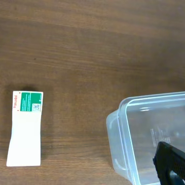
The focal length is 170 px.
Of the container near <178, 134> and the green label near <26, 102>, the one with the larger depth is the container.
